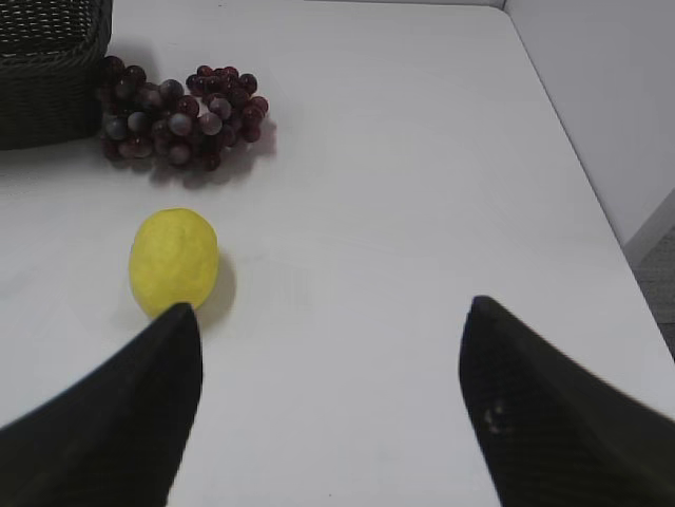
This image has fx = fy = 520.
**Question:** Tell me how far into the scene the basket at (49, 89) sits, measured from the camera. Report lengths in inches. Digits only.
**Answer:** 15.7

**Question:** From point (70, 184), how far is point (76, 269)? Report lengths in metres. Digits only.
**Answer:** 0.090

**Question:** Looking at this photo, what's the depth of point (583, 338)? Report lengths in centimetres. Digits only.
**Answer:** 37.7

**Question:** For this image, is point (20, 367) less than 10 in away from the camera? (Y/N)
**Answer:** N

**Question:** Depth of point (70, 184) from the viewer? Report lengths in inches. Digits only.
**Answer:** 17.1

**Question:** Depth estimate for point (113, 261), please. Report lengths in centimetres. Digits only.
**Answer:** 39.0

